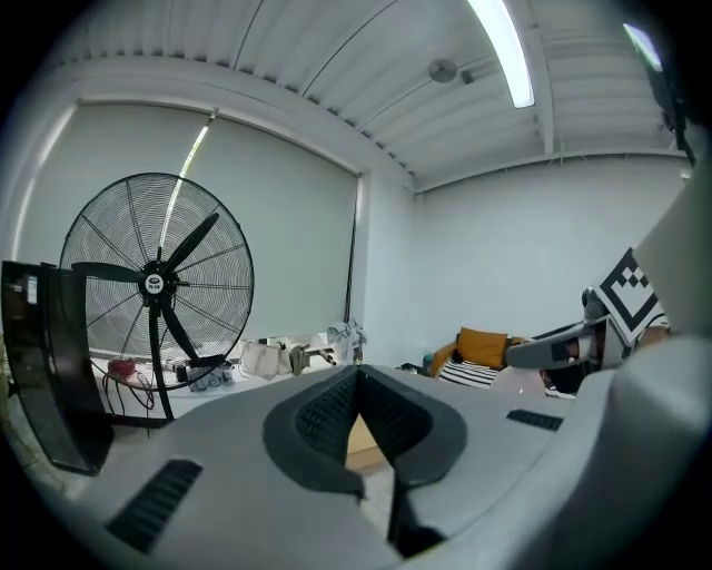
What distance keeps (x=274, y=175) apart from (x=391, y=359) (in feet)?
7.78

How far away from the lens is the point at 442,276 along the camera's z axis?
2.07 meters

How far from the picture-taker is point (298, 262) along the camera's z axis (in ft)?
4.87

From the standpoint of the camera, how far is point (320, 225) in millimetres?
1617

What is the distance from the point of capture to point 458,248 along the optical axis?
192.4 centimetres

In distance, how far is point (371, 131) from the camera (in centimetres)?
150.8

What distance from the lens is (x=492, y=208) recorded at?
1.60m

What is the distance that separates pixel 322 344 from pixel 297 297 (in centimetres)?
64.9

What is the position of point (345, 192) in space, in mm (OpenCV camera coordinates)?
(-116, -1085, 1794)

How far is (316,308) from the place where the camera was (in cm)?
162.8

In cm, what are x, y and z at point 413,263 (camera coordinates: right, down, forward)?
(81.7, -32.1, 230.1)

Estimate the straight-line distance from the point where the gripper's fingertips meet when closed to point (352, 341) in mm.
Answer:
1453

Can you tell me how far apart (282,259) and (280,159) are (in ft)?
3.17

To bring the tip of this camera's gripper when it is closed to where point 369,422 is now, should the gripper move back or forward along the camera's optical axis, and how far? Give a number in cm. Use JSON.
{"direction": "back", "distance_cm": 2.3}

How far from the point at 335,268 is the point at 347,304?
0.42 meters

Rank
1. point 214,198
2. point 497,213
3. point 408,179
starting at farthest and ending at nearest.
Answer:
1. point 408,179
2. point 497,213
3. point 214,198

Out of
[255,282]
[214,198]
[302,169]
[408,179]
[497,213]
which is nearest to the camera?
[214,198]

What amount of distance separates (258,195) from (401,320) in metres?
2.07

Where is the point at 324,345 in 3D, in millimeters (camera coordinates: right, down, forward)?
(-344, 659, 1780)

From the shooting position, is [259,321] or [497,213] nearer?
[259,321]

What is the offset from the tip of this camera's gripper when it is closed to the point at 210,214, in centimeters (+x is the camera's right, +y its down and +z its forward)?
(-56.5, -33.0, 39.1)

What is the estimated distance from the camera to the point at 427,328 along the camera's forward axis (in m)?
2.15

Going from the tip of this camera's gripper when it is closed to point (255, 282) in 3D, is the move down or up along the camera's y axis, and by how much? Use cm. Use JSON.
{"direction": "up", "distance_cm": 8.3}

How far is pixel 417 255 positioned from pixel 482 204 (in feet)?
3.63

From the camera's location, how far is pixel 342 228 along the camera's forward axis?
1791mm

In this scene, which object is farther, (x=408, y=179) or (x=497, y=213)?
(x=408, y=179)

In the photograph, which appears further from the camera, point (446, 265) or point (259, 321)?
point (446, 265)
